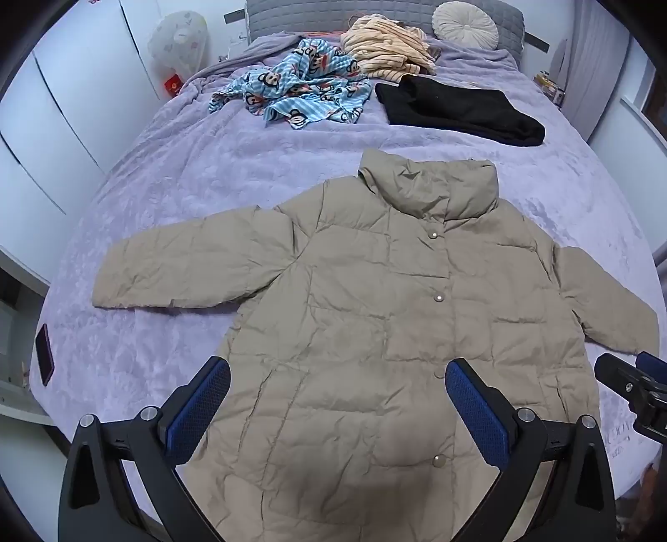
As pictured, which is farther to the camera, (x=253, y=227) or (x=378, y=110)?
(x=378, y=110)

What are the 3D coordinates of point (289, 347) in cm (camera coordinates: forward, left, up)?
(29.4, 5.4, -7.3)

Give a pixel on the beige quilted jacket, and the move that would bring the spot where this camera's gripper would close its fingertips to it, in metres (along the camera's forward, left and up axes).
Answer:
[375,300], offset (0.181, -0.049, 0.015)

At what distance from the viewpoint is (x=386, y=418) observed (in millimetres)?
241

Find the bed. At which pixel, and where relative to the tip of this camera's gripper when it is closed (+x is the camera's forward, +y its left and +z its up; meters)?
(187, 200), offset (0.319, 0.304, 0.210)

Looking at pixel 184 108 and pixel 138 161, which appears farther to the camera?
pixel 184 108

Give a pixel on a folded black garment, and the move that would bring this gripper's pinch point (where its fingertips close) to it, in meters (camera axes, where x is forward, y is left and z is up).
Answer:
(458,111), offset (0.368, -0.320, 0.485)

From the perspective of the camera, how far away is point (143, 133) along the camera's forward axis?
1.899 ft

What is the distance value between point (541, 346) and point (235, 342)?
1.350 feet

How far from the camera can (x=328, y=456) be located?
22.4 cm

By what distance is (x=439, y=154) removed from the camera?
0.46 meters

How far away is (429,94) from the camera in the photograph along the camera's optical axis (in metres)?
0.47

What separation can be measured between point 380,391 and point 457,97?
2.518 ft

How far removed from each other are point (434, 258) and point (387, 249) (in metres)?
0.07

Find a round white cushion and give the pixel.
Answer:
(465,23)

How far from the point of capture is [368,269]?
1.067 ft

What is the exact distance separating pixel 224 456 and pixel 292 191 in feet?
1.37

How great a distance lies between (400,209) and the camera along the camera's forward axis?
1.229 ft

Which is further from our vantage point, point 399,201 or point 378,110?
point 378,110

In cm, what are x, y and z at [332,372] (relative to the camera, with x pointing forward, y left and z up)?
(27.4, 0.3, -9.7)

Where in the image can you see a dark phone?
[44,355]

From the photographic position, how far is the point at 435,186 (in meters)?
0.36

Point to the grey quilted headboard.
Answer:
(291,16)
